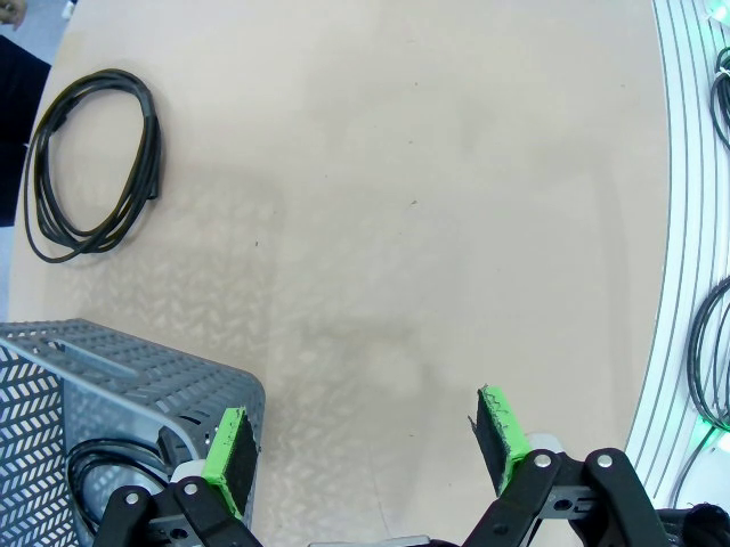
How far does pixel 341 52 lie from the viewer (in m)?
0.28

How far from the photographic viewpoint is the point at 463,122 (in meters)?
0.28

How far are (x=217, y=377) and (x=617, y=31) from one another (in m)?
0.43

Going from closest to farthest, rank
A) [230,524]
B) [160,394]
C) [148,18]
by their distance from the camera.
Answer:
[230,524] < [160,394] < [148,18]

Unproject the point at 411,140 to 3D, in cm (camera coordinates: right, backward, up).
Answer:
(3.3, -28.1, 9.8)

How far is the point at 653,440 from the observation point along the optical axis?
0.41m

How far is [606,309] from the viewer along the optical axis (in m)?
0.27

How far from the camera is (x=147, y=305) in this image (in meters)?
0.30

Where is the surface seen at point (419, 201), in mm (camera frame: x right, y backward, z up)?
(38, -282, 54)

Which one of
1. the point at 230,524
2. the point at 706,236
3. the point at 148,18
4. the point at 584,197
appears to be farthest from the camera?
the point at 706,236

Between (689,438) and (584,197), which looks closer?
(584,197)

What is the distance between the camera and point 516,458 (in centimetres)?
9.4

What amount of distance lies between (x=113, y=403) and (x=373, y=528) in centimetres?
24.4

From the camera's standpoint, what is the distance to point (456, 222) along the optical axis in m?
0.28

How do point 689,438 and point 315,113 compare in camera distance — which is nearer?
point 315,113

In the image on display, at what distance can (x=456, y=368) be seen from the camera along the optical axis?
11.17 inches

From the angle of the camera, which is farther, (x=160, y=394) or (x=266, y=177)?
(x=266, y=177)

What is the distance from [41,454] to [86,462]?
1.84 inches

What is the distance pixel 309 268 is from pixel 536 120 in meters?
0.20

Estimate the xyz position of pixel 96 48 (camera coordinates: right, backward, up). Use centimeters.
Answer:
(-26.3, -29.9, 22.7)

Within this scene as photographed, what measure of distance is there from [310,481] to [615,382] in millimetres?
251

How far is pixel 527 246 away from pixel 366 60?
182mm

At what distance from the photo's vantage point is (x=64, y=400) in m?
0.31
